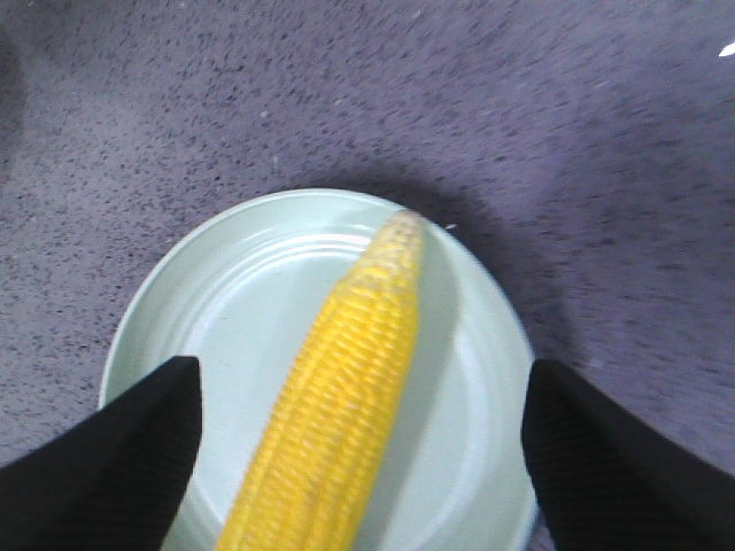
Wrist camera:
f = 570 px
In terms of distance from the camera, by what margin does the point at (230, 307) exceed the point at (657, 507) in inches? Reply in plain English.
About 8.0 inches.

In terms of distance from the camera, by what margin does the point at (40, 301) exceed the point at (329, 459) in inches? Reply in plain English.
About 4.3 inches.

In terms of distance from the camera, by what margin does the point at (33, 198) exceed the point at (145, 387) in inches? Reply in plain English.
About 9.0 inches.

So how far away from us is the point at (79, 43) in this picture in inches? Reply in plain English.
Roughly 13.2 inches.

Now find how far the point at (79, 43) is from the point at (40, 301). In inches, please. Reply in plain English.
Approximately 6.0 inches.

What's the length of the vector from the point at (145, 387) to the point at (33, 198) in inches? Reply in plain English.
It comes to 11.1 inches.

